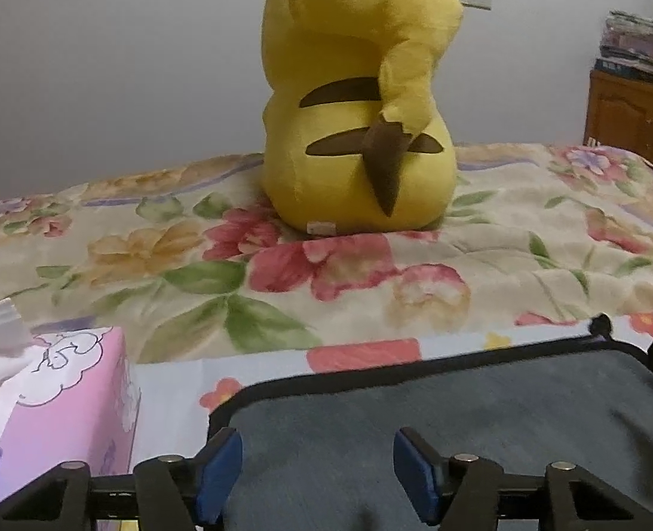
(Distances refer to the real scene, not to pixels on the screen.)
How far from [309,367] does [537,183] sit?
579 mm

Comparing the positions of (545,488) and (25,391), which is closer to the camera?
(545,488)

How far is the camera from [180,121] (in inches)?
53.12

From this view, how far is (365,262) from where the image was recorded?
1.442 feet

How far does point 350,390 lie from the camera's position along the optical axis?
0.250 m

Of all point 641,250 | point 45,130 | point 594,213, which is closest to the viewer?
point 641,250

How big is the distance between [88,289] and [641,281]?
24.08 inches

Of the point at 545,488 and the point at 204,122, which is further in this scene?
the point at 204,122

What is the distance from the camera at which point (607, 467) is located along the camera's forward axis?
0.183m

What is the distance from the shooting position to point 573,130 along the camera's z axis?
5.307 feet

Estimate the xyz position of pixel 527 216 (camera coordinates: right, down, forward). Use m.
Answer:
(0.271, -0.073, 0.559)

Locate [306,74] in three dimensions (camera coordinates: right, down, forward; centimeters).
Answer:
(-2.1, -21.6, 46.9)

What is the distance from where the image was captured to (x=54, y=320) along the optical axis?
1.199 ft

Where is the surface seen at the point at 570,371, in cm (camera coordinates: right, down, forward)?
(16.4, 6.5, 25.9)

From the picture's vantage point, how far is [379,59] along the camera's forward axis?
42.8cm

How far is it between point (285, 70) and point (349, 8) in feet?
0.414

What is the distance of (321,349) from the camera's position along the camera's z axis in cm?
29.3

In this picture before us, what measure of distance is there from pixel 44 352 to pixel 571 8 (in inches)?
75.99

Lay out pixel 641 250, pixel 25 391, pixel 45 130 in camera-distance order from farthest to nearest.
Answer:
pixel 45 130 > pixel 641 250 > pixel 25 391

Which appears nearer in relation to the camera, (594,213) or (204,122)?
(594,213)

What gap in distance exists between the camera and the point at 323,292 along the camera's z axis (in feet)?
1.302

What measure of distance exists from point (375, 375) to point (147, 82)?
4.405ft

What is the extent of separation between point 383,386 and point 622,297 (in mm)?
312
